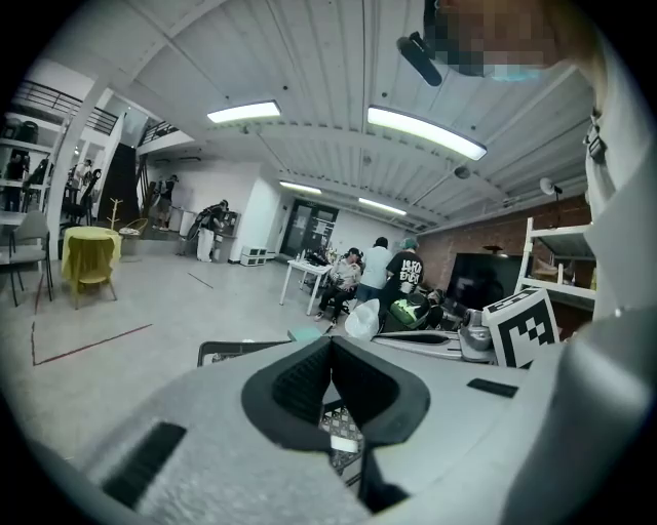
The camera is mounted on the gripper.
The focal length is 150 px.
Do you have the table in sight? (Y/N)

Y

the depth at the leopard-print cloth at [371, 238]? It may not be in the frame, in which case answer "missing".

missing

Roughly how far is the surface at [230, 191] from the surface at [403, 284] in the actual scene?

about 4.60 m

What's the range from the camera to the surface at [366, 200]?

about 3.63 m

